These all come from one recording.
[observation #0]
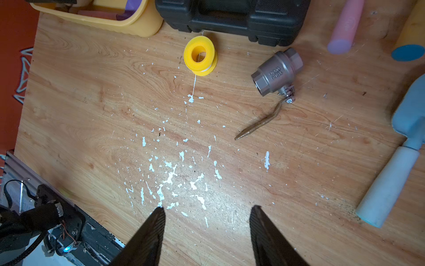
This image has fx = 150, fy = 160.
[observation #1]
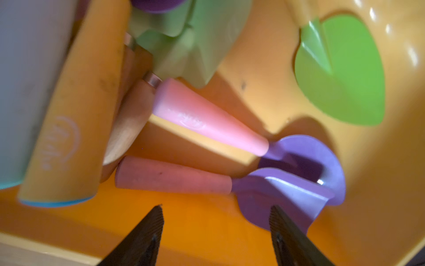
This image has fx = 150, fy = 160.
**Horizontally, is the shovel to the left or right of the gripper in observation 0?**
right

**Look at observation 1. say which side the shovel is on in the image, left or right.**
right

